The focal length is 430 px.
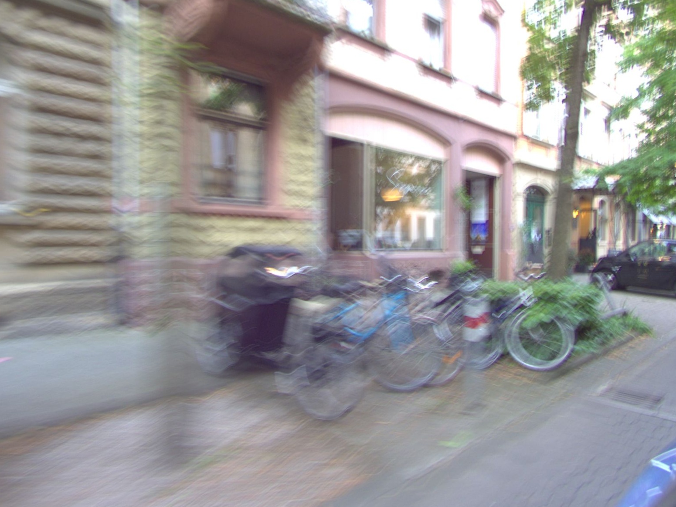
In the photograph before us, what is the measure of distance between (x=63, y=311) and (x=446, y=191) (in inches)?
359

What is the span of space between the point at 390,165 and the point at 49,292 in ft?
33.0

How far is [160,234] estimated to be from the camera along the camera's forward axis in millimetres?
6171

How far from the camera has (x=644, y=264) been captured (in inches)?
479

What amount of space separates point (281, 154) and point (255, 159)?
62cm

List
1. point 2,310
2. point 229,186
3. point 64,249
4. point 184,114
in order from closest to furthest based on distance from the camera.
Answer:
point 184,114 → point 2,310 → point 64,249 → point 229,186

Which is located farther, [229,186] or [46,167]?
[229,186]

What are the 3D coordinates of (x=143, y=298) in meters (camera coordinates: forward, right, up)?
(5.99, -2.75, -0.61)

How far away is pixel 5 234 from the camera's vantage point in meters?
5.04

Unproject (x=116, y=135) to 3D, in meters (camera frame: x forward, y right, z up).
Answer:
(5.83, -3.06, 1.57)

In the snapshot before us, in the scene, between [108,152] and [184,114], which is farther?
[108,152]

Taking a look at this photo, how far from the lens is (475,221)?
14.6 metres

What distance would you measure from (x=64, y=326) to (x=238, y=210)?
9.61ft

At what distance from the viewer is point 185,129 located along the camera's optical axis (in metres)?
2.74

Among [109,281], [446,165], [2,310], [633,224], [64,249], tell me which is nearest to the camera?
[2,310]

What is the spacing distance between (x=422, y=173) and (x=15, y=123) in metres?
9.77

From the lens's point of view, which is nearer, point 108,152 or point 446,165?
point 108,152

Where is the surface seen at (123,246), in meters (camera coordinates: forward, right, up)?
(5.77, -2.93, 0.08)

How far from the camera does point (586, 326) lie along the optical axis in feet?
22.0

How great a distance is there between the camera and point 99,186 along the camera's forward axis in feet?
18.2

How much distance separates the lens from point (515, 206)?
1427cm

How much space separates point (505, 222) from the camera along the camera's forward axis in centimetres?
1384

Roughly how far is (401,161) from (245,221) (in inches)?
278
